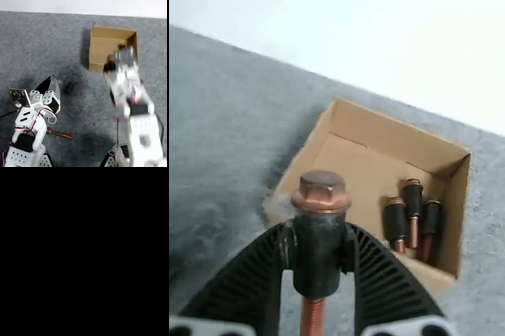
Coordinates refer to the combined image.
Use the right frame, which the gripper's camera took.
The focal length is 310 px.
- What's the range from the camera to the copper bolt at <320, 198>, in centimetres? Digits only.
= 11
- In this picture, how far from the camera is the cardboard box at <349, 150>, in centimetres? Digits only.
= 36
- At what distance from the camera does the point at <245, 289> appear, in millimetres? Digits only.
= 86
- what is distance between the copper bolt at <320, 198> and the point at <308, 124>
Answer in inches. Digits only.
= 11
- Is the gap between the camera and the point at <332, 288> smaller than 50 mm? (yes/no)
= No.
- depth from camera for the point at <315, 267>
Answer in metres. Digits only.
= 0.11
